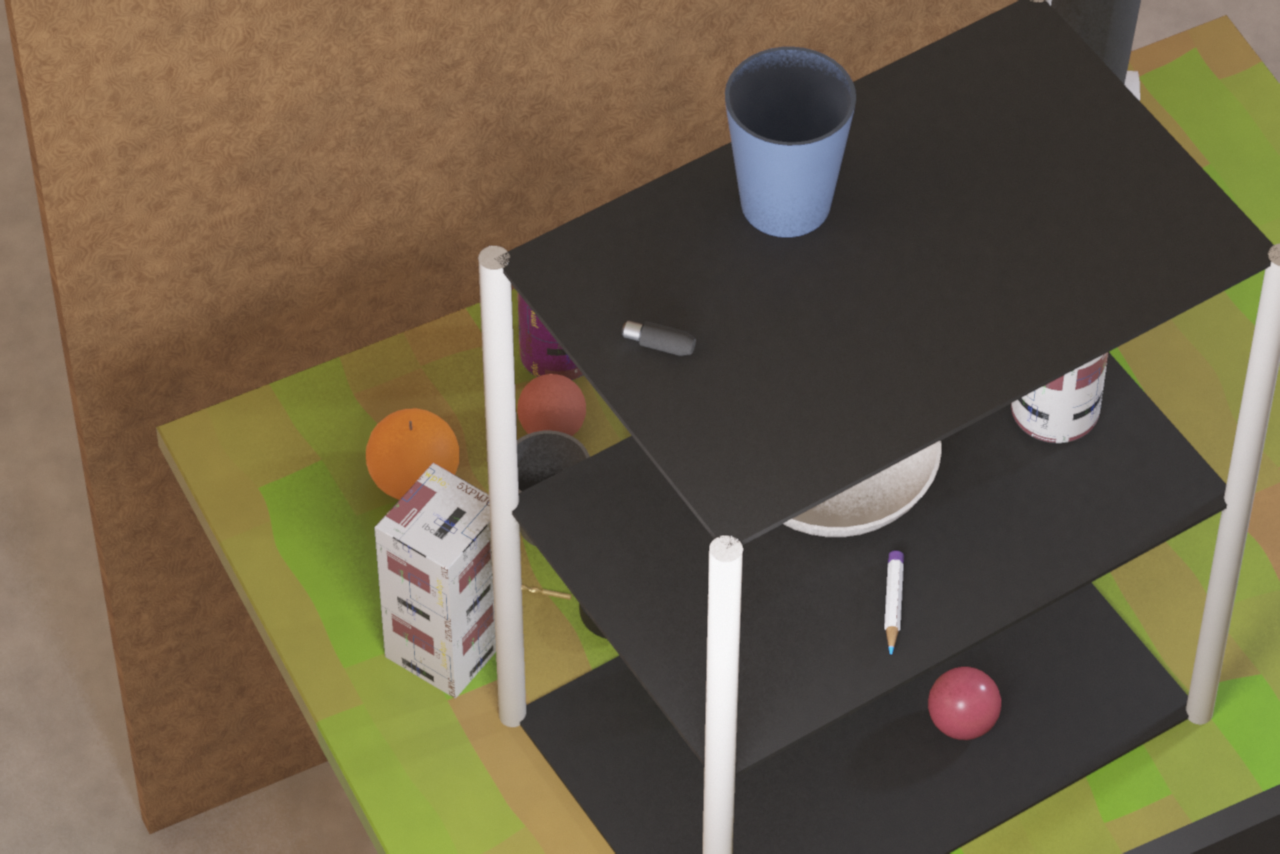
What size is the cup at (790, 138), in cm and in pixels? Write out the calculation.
Actual span ≈ 13.2 cm
Edge pixels: (790, 47), (790, 236)
Span in pixels = 236 − 47 = 189 px
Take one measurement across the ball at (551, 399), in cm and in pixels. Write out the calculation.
Actual span ≈ 4.6 cm
Edge pixels: (550, 430), (553, 374)
Span in pixels = √((553 − 550)² + (430 − 374)²) = 56 px
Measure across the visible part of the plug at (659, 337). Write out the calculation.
Actual span ≈ 5.0 cm
Edge pixels: (623, 328), (694, 346)
Span in pixels = √((694 − 623)² + (346 − 328)²) = 73 px
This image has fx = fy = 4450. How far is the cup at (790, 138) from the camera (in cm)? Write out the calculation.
Depth = focal length × actual span / span in pixels = 4450 × 13.2 / 189 = 310.8 cm
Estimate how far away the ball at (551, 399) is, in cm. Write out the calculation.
Depth = focal length × actual span / span in pixels = 4450 × 4.6 / 56 = 365.5 cm
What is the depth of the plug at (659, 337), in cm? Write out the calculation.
Depth = focal length × actual span / span in pixels = 4450 × 5.0 / 73 = 304.8 cm
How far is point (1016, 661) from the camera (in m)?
3.546
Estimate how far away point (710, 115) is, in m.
4.073
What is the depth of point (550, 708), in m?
3.519
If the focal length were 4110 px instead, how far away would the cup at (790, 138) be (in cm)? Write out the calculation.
Depth = focal length × actual span / span in pixels = 4110 × 13.2 / 189 = 287.0 cm
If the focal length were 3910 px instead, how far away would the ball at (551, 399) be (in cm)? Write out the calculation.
Depth = focal length × actual span / span in pixels = 3910 × 4.6 / 56 = 321.2 cm
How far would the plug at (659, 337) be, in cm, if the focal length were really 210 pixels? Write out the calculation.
Depth = focal length × actual span / span in pixels = 210 × 5.0 / 73 = 14.4 cm
